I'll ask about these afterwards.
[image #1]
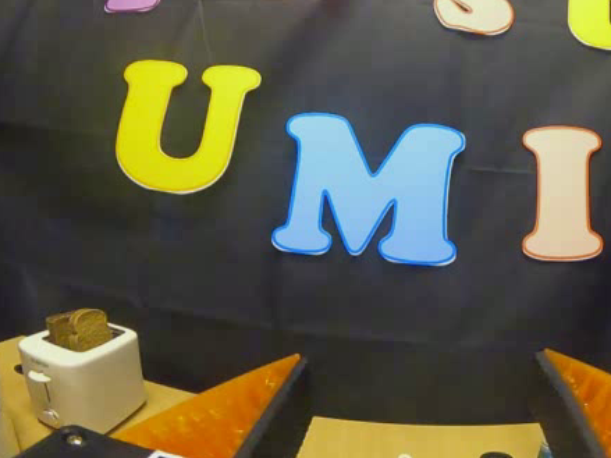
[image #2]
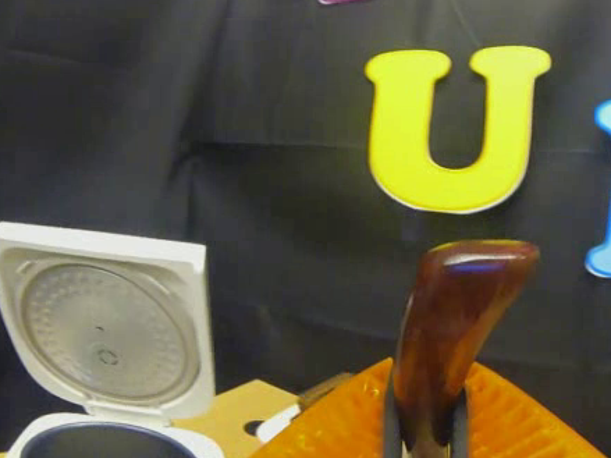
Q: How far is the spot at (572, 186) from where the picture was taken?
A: The picture puts the spot at (572, 186) at a depth of 55.6 cm.
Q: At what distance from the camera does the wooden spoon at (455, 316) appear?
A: The camera is separated from the wooden spoon at (455, 316) by 8.7 cm.
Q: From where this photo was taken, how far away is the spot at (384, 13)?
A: The spot at (384, 13) is at a depth of 75.0 cm.
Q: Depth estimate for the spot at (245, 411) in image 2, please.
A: The spot at (245, 411) in image 2 appears at a camera distance of 75.4 cm.
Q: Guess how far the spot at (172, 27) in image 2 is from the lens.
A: The z-distance from the camera to the spot at (172, 27) in image 2 is 107.2 cm.
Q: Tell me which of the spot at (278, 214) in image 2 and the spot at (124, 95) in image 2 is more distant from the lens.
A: When the spot at (278, 214) in image 2 and the spot at (124, 95) in image 2 are compared by camera distance, the farther is the spot at (124, 95) in image 2.
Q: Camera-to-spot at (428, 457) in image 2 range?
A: The distance from the camera to the spot at (428, 457) in image 2 comes out to 10.3 cm.
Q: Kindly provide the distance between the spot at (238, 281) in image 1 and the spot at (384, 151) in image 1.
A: As the crow flies, the spot at (238, 281) in image 1 to the spot at (384, 151) in image 1 is 39.8 cm.
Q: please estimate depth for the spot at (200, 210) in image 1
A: The estimated depth of the spot at (200, 210) in image 1 from the camera is 87.0 cm.
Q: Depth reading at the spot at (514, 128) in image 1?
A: Along the camera's viewing axis, the spot at (514, 128) in image 1 is 77.6 cm out.
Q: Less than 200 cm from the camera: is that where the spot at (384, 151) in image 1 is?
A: Yes.
